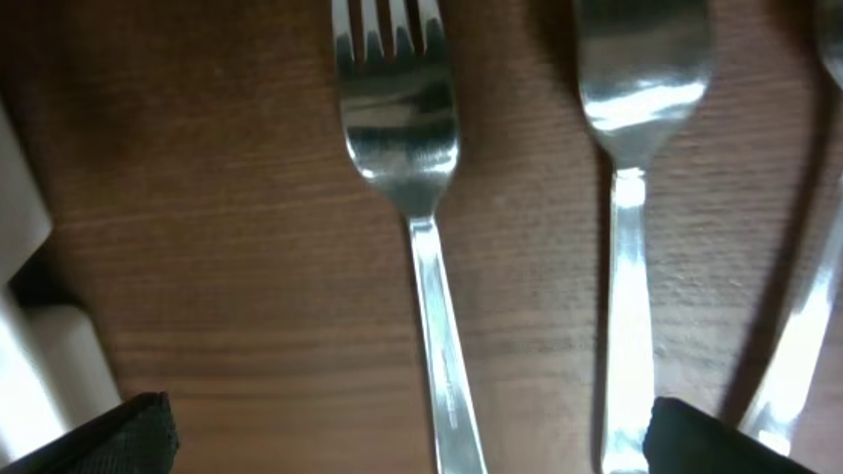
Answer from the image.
Which side of the gripper, from the camera's view, would a correct description put the fork at pixel x=642, y=14 on, right or left? -> Right.
Where, left or right, would the fork at pixel x=642, y=14 be in a top-bottom flipped copy of the picture? -> Right.
